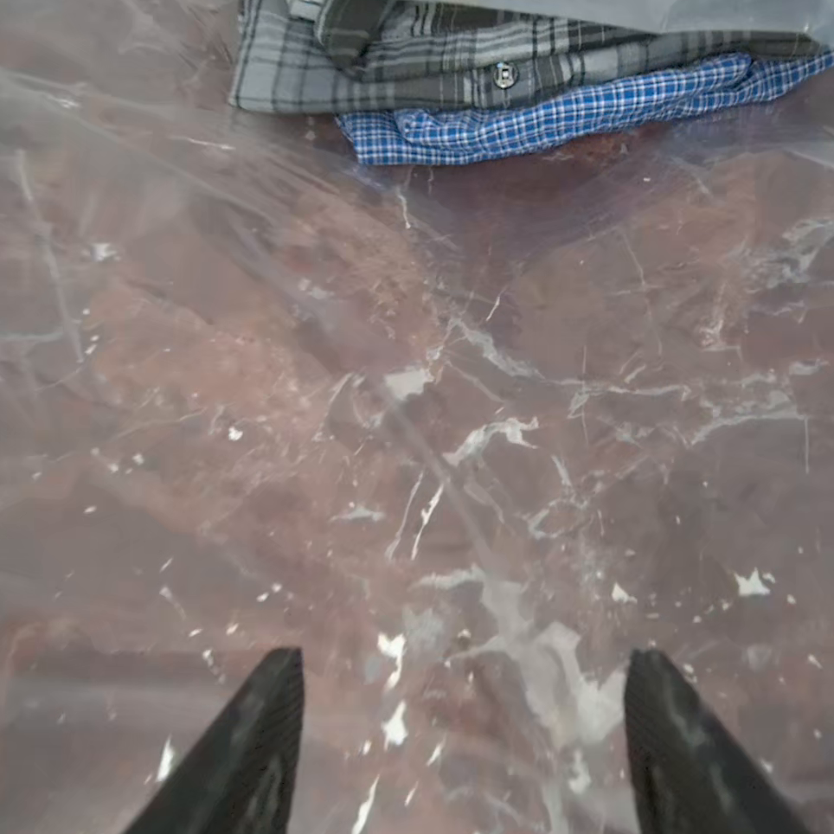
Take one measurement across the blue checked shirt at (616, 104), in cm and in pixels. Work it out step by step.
True span ~ 25.6 cm
Edge pixels: (354, 146), (814, 74)
Span in pixels = sqrt((814 - 354)**2 + (146 - 74)**2) = 466 px
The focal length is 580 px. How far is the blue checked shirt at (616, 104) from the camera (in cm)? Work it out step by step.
Distance = focal length * true span / span in pixels = 580 * 25.6 / 466 = 31.9 cm
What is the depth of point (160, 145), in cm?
33.5
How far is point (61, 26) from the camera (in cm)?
38.2
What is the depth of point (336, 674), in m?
0.219
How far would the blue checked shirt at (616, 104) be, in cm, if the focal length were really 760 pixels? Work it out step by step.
Distance = focal length * true span / span in pixels = 760 * 25.6 / 466 = 41.8 cm
